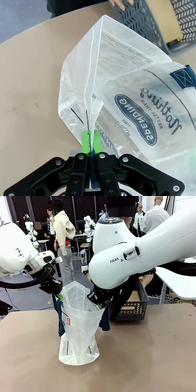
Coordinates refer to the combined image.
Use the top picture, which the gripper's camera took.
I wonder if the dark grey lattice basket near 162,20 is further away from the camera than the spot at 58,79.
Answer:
yes
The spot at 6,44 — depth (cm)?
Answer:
about 32.2 cm
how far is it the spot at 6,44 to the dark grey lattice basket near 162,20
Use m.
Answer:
about 0.499 m
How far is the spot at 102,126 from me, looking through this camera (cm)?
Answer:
about 38.5 cm
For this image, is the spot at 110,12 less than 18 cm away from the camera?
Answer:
no
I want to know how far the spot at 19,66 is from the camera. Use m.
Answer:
about 0.332 m
